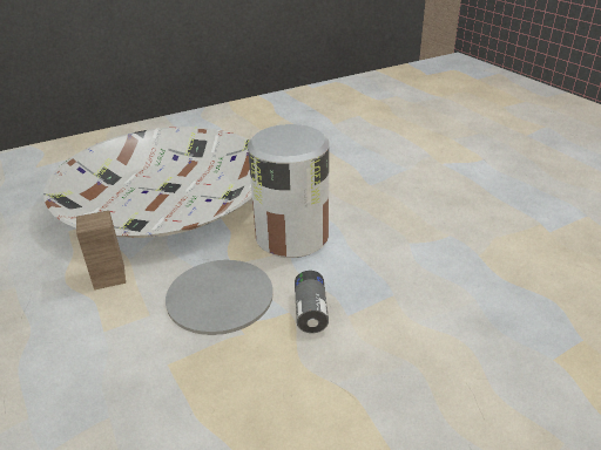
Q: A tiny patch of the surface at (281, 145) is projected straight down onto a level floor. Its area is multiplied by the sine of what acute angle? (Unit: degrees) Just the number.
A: 90
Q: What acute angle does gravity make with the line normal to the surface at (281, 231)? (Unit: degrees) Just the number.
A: 90
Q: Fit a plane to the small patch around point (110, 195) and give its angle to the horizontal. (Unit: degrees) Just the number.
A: 0
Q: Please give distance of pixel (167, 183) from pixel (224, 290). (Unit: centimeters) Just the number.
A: 21.5
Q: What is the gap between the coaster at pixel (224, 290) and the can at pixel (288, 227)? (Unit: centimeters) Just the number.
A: 2.3
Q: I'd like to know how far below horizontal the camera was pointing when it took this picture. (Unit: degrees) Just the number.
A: 34
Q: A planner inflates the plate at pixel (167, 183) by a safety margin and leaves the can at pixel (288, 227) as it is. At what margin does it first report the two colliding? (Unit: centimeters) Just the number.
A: 1.2
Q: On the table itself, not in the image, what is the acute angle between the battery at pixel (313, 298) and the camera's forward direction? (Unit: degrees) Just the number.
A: 2
